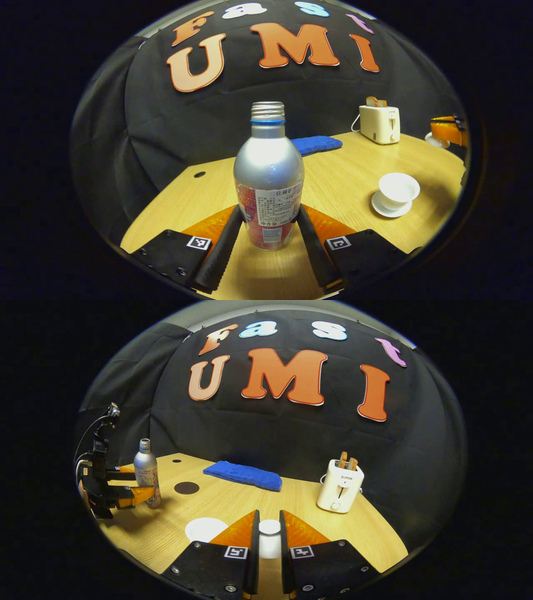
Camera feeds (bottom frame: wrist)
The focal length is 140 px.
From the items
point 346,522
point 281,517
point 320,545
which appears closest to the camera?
point 320,545

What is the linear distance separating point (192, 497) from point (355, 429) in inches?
26.55

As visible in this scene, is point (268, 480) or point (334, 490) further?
point (268, 480)

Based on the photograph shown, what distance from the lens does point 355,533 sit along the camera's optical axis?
0.788 ft

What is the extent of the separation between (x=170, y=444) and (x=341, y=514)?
1.08 meters

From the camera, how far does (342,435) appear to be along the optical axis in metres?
0.48

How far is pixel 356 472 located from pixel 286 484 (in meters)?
0.33

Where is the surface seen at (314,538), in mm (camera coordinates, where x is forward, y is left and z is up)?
(84, -39, -80)

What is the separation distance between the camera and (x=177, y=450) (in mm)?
818

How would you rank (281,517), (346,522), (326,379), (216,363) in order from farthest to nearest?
1. (216,363)
2. (326,379)
3. (346,522)
4. (281,517)

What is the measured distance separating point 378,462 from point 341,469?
283 mm

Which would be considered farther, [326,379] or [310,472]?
[310,472]

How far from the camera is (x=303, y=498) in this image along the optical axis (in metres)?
0.47

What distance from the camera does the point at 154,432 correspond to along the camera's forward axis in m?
0.68

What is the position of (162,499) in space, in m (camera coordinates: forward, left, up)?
(0.305, 0.340, -0.169)

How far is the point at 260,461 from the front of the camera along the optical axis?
66.1 centimetres

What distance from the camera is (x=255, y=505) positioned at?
1.321ft

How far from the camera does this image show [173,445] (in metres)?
0.80

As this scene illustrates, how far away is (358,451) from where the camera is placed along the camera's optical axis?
475 millimetres

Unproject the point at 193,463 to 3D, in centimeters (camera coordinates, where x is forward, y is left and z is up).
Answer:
(67.5, 42.6, -6.7)

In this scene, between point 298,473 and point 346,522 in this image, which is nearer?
point 346,522

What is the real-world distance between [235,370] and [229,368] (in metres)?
0.04

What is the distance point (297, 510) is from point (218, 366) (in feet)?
2.78
